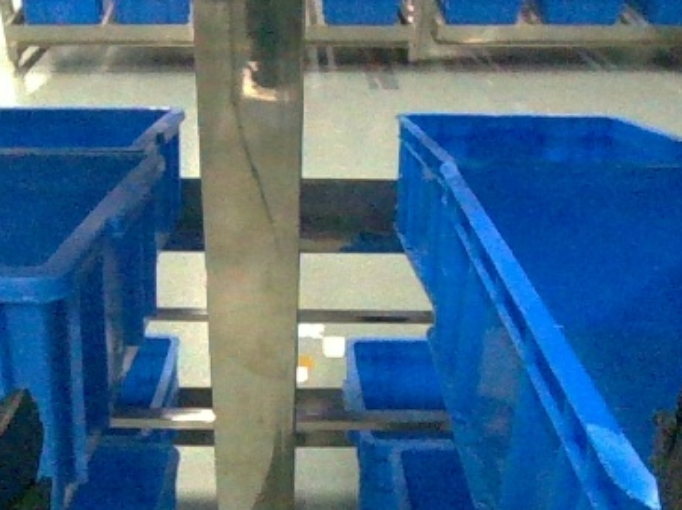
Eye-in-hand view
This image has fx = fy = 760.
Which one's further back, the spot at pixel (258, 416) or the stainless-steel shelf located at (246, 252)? the spot at pixel (258, 416)
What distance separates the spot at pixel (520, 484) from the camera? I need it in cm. 39.4 centimeters
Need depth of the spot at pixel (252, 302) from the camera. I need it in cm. 30.2 centimeters
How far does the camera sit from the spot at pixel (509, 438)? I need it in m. 0.420 meters
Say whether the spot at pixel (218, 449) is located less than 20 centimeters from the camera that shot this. no
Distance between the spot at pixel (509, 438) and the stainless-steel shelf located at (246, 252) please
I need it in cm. 20.9 centimeters
